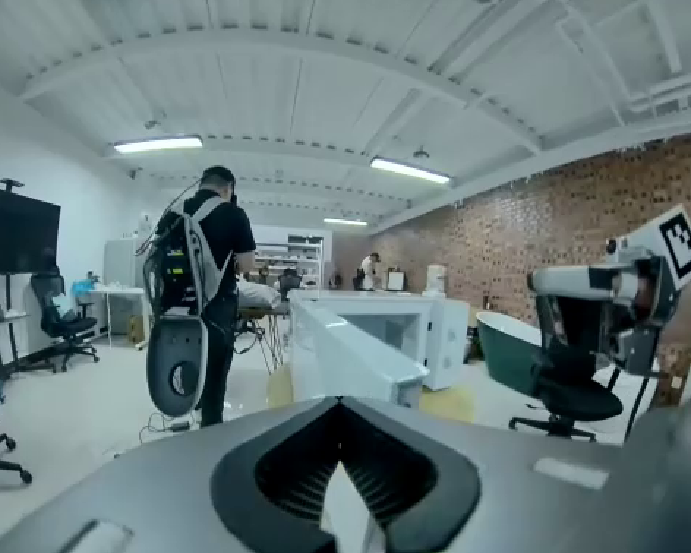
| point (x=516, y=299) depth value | 2.506 m |
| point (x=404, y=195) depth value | 4.883 m |
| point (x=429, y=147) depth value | 2.875 m |
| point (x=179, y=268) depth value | 0.828 m |
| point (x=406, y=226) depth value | 5.287 m |
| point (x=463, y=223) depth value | 3.505 m |
